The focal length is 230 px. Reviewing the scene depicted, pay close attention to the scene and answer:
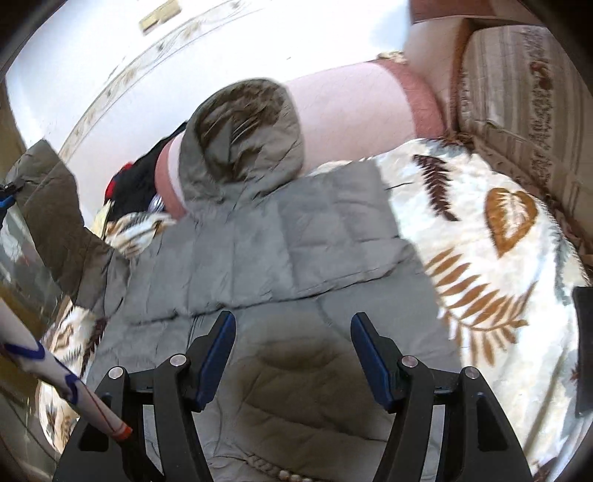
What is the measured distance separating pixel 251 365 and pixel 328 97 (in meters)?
0.526

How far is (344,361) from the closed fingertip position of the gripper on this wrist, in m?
0.078

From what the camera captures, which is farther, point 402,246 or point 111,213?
point 111,213

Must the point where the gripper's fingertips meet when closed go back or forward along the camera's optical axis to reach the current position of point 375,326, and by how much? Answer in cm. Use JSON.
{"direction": "forward", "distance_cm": 5.0}

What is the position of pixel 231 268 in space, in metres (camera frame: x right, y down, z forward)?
(-0.075, 0.016, 0.269)

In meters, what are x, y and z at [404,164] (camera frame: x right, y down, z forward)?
(0.219, -0.178, 0.380)

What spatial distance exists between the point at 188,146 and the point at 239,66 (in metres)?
0.445

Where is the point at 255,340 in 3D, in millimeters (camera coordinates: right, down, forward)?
(-37, 84, 215)

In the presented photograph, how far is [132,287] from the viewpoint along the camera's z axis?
308 mm

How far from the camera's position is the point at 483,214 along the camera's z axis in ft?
0.777

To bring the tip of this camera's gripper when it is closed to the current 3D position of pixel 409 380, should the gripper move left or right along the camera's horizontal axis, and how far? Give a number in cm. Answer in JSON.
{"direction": "right", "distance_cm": 3.9}

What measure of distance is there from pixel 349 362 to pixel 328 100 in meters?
0.504

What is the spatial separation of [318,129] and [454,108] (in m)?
0.359

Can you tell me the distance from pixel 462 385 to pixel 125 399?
115 millimetres

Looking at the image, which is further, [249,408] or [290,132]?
[290,132]

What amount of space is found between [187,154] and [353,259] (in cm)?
37.5

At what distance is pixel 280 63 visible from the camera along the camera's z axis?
0.543 metres

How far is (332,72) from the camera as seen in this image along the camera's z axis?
45.3 cm

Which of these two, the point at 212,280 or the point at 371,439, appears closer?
the point at 371,439

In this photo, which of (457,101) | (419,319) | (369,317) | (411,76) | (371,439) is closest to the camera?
(371,439)

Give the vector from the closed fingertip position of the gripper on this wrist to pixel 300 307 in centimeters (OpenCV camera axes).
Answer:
(0.7, 1.6, 9.7)

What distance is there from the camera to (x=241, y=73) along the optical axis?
1.850 feet

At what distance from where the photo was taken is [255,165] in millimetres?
418

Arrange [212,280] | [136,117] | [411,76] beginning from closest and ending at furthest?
[212,280] → [411,76] → [136,117]

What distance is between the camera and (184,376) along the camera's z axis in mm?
66

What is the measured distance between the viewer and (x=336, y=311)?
208 millimetres

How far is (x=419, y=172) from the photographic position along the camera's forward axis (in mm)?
345
